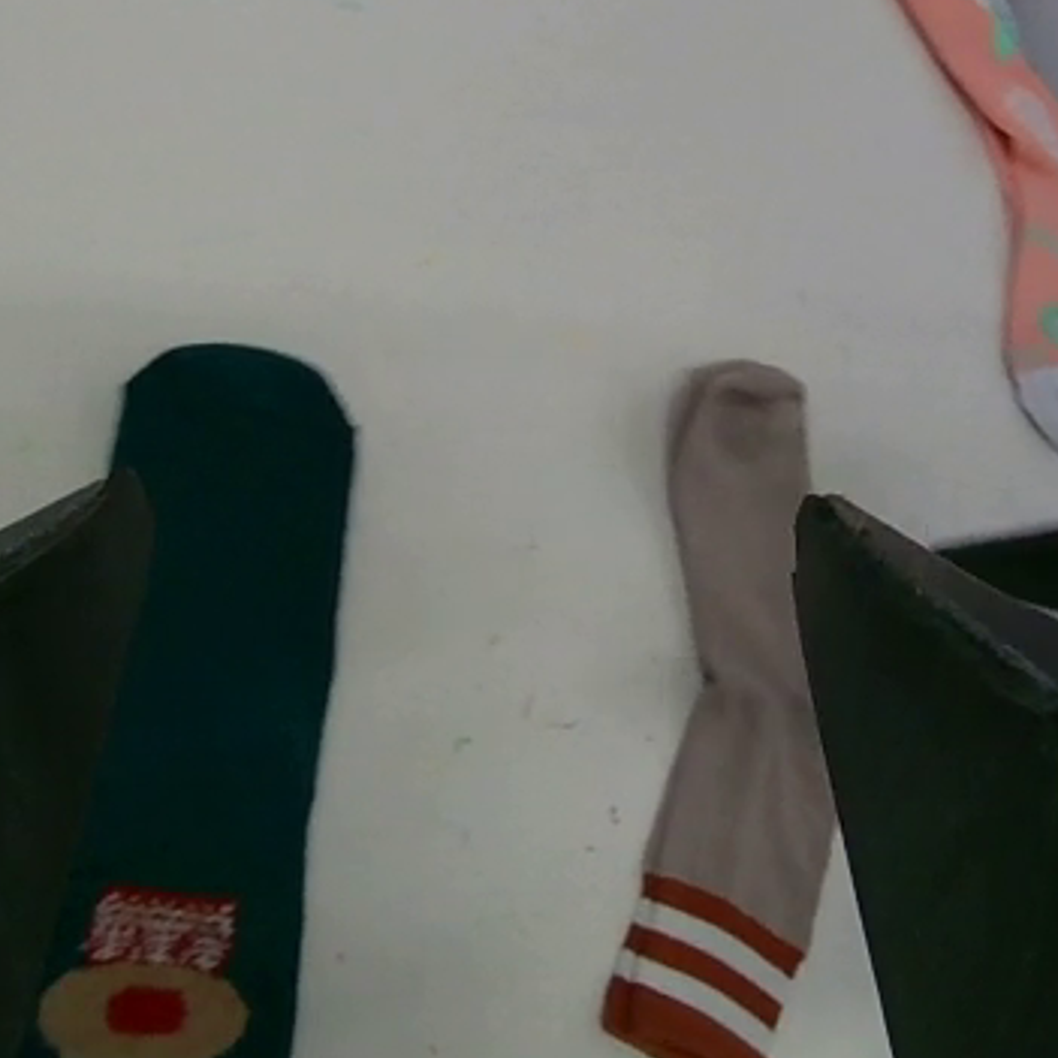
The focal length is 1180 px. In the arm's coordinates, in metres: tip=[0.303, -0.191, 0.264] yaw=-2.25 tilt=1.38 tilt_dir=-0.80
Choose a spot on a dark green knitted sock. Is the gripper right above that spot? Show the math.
Dark green knitted sock: at (173, 954)
Where the gripper would land: (24, 757)
Offset right in the image ≈ 0.048 m
Offset up in the image ≈ -0.050 m
Image right, in the arm's axes = (cos(yaw), sin(yaw)) = (cos(-2.25), sin(-2.25)) = (-0.628, -0.778)
Image up, in the arm's axes = (-sin(yaw), cos(yaw)) = (0.778, -0.628)
Move = offset right × image right + offset up × image up = 0.048 × (-0.628, -0.778) + (-0.050) × (0.778, -0.628) = (-0.069, -0.006) m
Goal = tip + move = (0.303, -0.191) + (-0.069, -0.006) = (0.234, -0.197) m
Length of the move = √((-0.069)² + (-0.006)²) = 0.069 m
Lined up (within 0.02 m)? 0.069 ≥ 0.02, so no
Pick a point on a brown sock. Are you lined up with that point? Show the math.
Brown sock: at (743, 833)
Where the gripper would land: (24, 757)
Offset right in the image ≈ 0.264 m
Offset up in the image ≈ -0.004 m
Image right, in the arm's axes = (cos(yaw), sin(yaw)) = (cos(-2.25), sin(-2.25)) = (-0.628, -0.778)
Image up, in the arm's axes = (-sin(yaw), cos(yaw)) = (0.778, -0.628)
Move = offset right × image right + offset up × image up = 0.264 × (-0.628, -0.778) + (-0.004) × (0.778, -0.628) = (-0.169, -0.203) m
Goal = tip + move = (0.303, -0.191) + (-0.169, -0.203) = (0.134, -0.394) m
Length of the move = √((-0.169)² + (-0.203)²) = 0.264 m
Lined up (within 0.02 m)? 0.264 ≥ 0.02, so no
